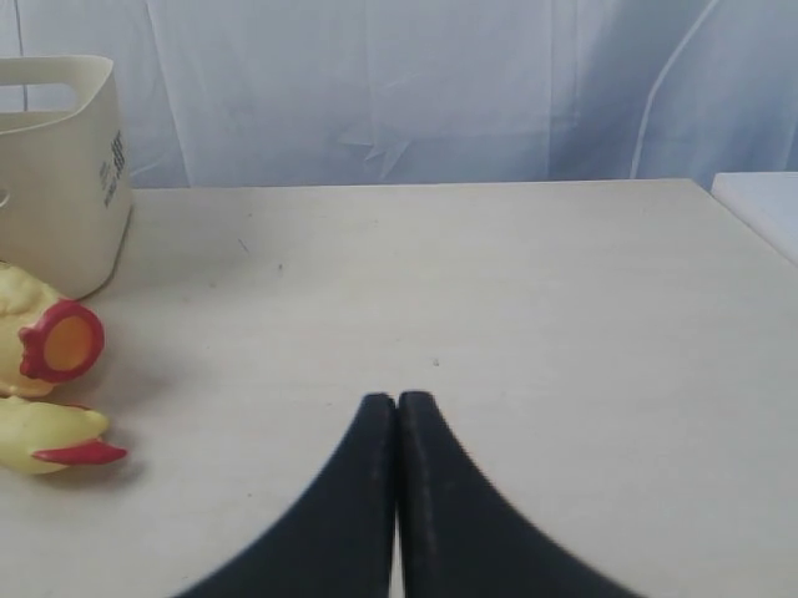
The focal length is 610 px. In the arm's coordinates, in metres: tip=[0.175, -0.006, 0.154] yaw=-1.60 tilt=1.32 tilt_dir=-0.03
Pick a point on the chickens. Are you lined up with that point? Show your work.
Chickens: pixel (44, 436)
Spot straight below the gripper: below the picture
Error right in the picture: about -0.183 m
Error up in the picture: about 0.141 m
Picture right, in the arm's axes = (cos(yaw), sin(yaw)) = (cos(-1.60), sin(-1.60)) = (-0.029, -1.000)
Picture up, in the arm's axes = (-sin(yaw), cos(yaw)) = (1.000, -0.029)
Move = error right * picture right + error up * picture up = -0.183 * (-0.029, -1.000) + 0.141 * (1.000, -0.029) = (0.146, 0.179) m
New position = tip + move = (0.175, -0.006) + (0.146, 0.179) = (0.321, 0.173) m
Distance to move = sqrt(0.146^2 + 0.179^2) = 0.231 m
Lined up (within 0.02 m)? 0.231 >= 0.02, so no
